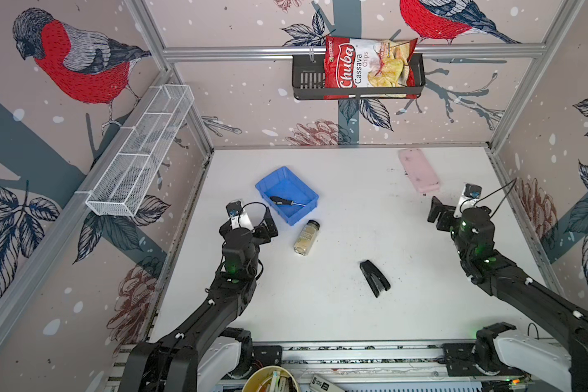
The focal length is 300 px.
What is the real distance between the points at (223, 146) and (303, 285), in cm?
70.0
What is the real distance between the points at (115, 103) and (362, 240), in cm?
79.1
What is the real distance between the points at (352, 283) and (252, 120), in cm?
71.0
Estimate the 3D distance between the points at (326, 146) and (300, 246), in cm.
49.6
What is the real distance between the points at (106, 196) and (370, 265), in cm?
69.4
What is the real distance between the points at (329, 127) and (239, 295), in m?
0.759
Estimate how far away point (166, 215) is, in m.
0.996
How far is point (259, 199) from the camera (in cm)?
107.1
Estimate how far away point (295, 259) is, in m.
0.929
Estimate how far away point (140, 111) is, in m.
0.828
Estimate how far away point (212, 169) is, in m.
1.194
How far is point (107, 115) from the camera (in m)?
0.758
